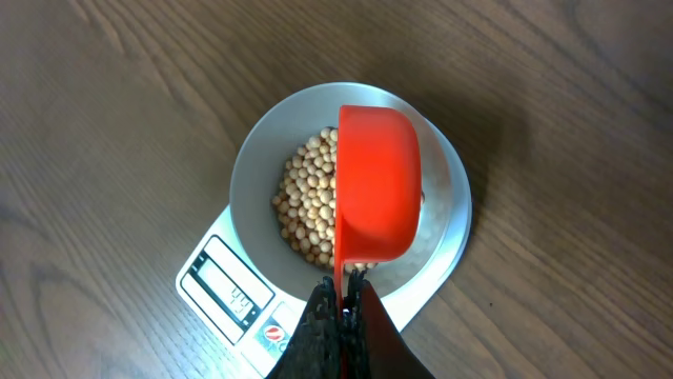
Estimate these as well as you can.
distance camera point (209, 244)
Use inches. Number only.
10.3
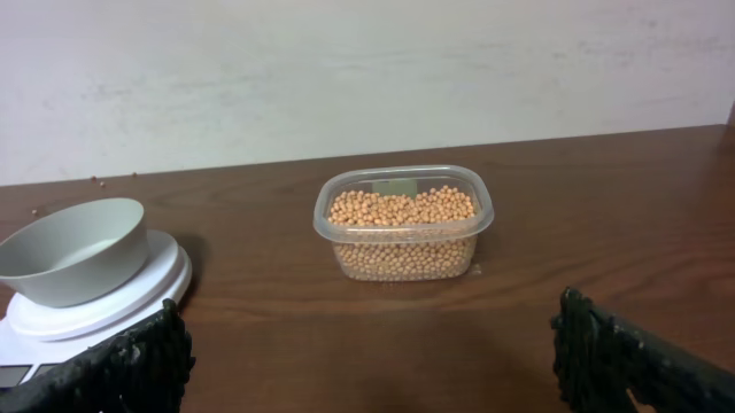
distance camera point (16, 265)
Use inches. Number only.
12.9
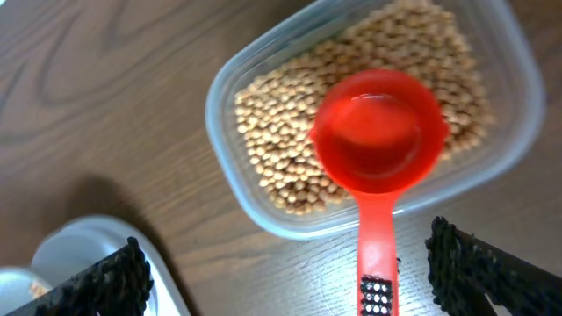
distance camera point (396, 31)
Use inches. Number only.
6.2
